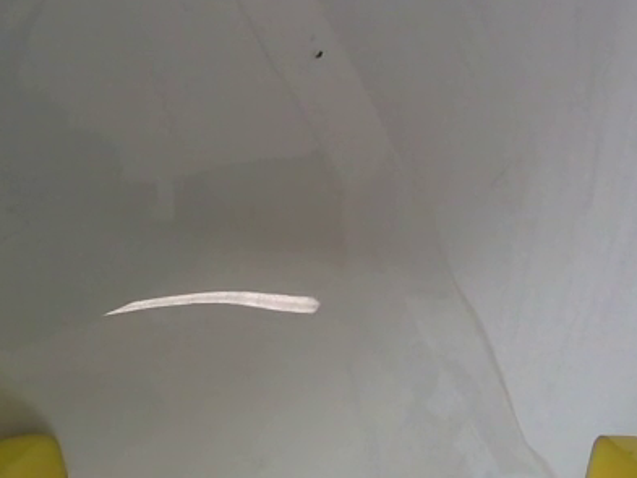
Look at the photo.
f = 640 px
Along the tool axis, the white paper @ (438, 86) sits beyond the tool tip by 34 millimetres.
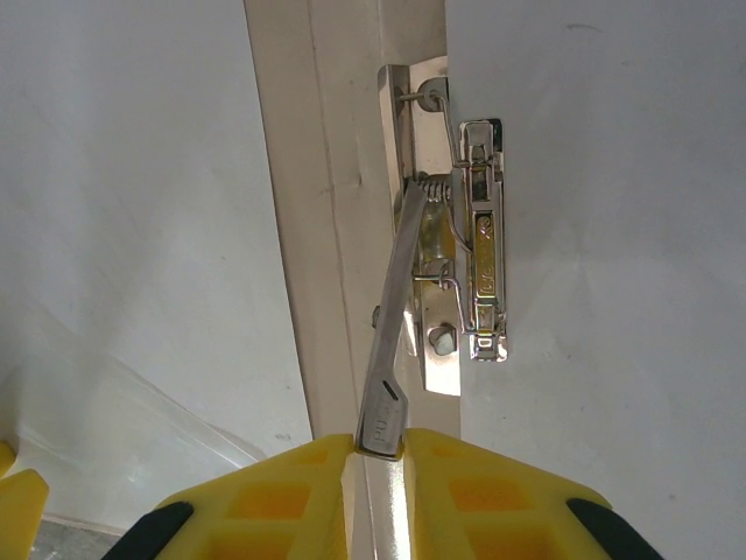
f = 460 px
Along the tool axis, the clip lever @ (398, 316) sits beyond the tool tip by 22 millimetres.
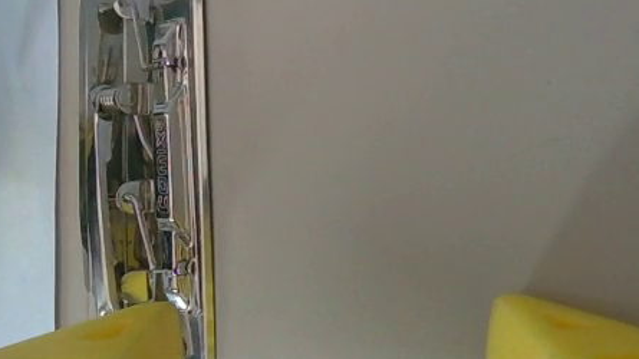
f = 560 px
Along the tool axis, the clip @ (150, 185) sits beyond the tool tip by 49 millimetres.
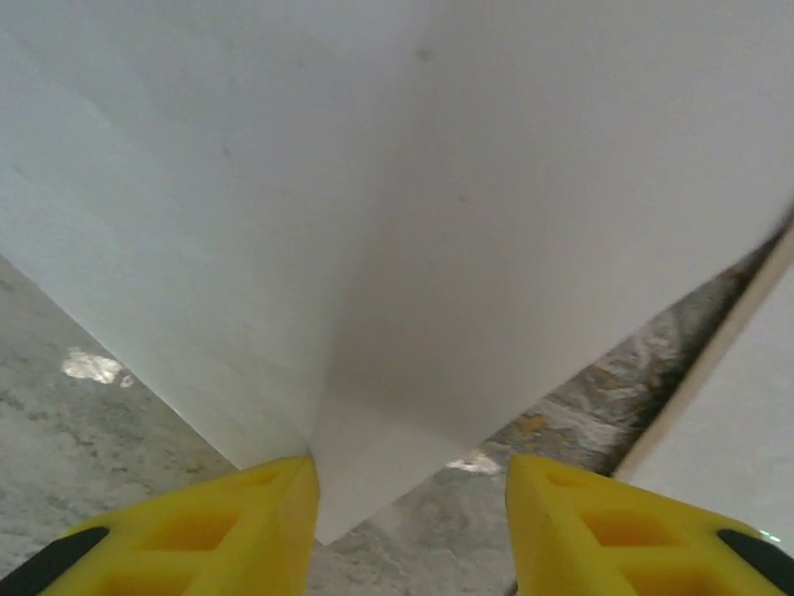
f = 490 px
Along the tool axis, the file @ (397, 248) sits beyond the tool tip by 8 millimetres.
